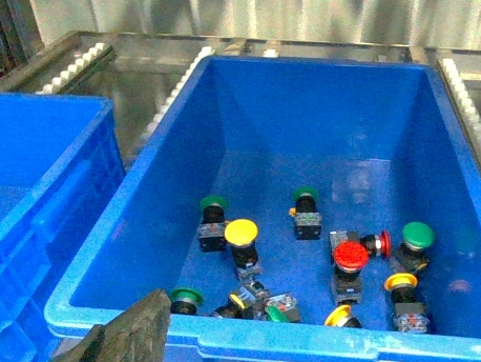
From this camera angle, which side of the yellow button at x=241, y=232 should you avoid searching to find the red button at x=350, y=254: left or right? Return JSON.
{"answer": "left"}
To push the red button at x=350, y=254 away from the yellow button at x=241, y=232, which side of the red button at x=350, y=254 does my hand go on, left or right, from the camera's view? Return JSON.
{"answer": "left"}
